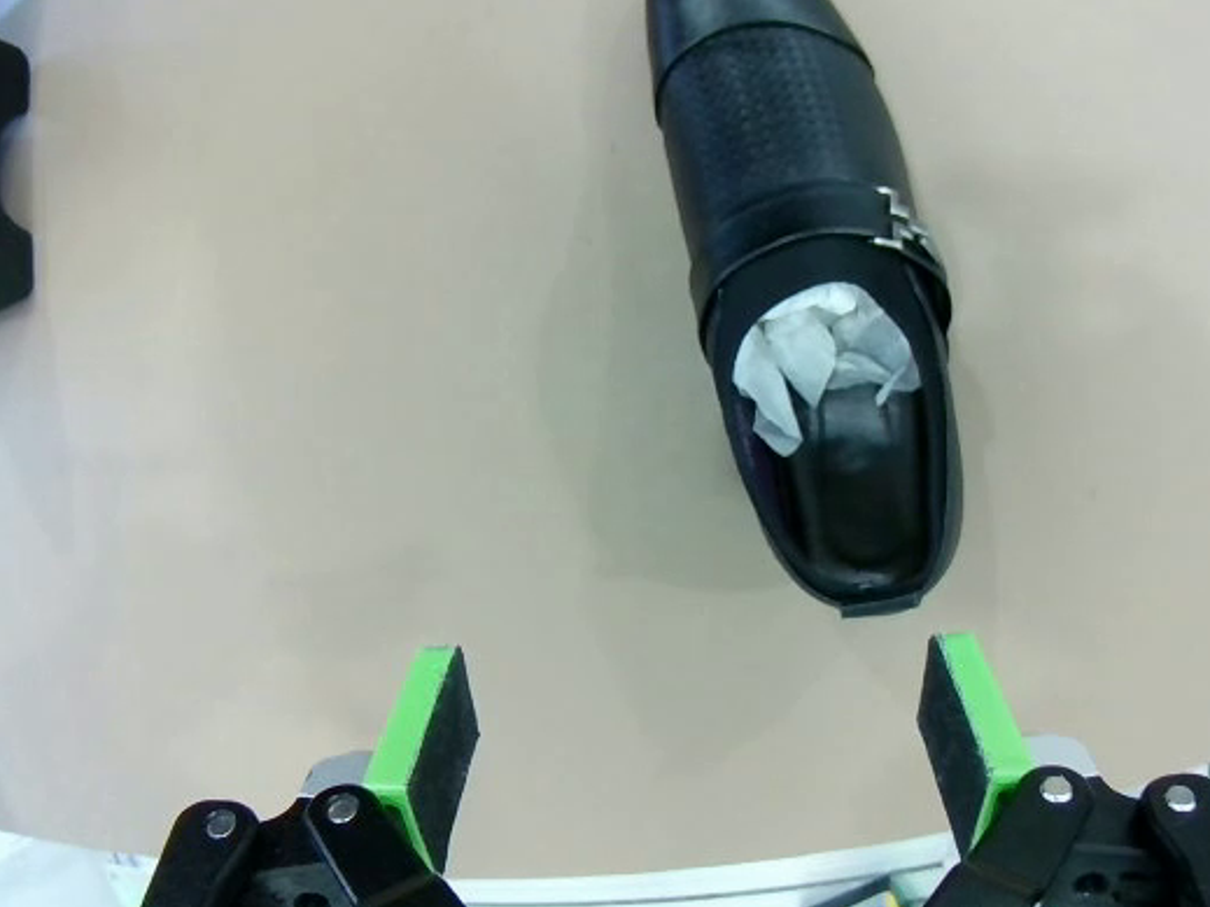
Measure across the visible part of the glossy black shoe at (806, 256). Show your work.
Real size ~ 7.7 cm
Endpoints: (692, 279), (925, 233)
Apparent size = sqrt((925 - 692)**2 + (279 - 233)**2) = 237 px
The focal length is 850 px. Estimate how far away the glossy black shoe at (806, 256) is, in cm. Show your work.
Distance from the camera = focal length * real size / apparent size = 850 * 7.7 / 237 = 27.6 cm
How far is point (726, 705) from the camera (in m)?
0.369
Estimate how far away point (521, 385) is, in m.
0.364
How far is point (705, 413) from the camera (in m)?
0.352
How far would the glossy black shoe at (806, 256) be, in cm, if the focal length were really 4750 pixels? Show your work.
Distance from the camera = focal length * real size / apparent size = 4750 * 7.7 / 237 = 154.3 cm
